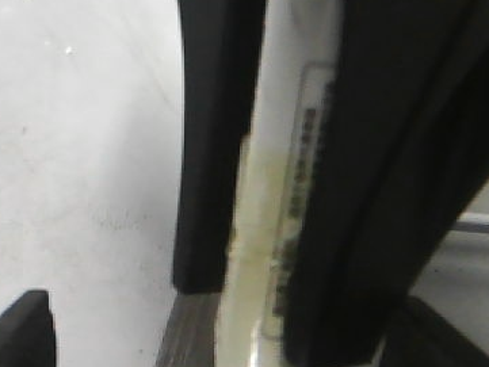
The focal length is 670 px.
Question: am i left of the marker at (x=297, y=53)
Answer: yes

